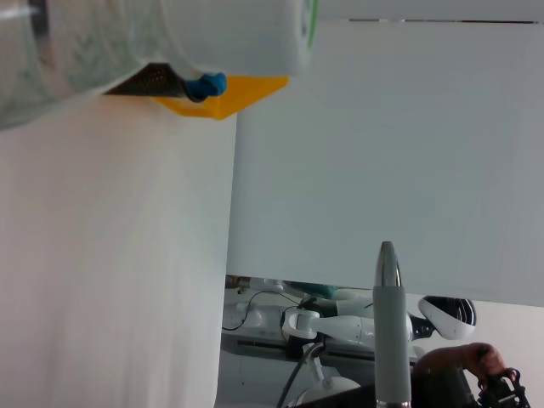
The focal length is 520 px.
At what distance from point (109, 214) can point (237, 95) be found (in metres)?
0.153

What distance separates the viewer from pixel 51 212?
32.6 centimetres

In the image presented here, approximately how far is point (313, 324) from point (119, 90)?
5.482 feet

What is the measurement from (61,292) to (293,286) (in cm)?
125.1

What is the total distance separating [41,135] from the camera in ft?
1.016

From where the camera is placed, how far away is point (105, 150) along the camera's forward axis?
389 mm

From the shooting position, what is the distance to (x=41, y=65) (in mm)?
79

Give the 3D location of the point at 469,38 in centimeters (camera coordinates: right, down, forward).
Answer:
(29.1, -23.9, 74.6)

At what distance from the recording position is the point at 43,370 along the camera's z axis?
1.082 feet

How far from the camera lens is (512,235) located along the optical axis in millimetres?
735

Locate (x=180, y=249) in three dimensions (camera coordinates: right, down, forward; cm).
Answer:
(-9.4, 4.8, 57.2)

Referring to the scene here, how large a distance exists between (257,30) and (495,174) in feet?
2.450

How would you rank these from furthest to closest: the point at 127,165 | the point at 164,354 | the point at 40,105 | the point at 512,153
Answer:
the point at 512,153, the point at 164,354, the point at 127,165, the point at 40,105

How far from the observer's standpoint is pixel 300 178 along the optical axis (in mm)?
795

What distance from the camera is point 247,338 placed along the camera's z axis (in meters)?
2.044

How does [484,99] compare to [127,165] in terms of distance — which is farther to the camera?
[484,99]

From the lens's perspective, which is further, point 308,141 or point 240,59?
point 308,141

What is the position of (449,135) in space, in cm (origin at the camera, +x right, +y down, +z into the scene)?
(26.4, -10.2, 75.2)

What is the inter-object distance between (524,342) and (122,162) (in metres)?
2.242

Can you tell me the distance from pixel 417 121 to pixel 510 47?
159mm

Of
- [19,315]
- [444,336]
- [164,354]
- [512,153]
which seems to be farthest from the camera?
[444,336]

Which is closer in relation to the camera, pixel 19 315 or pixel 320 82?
pixel 19 315

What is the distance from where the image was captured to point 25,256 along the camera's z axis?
303 mm
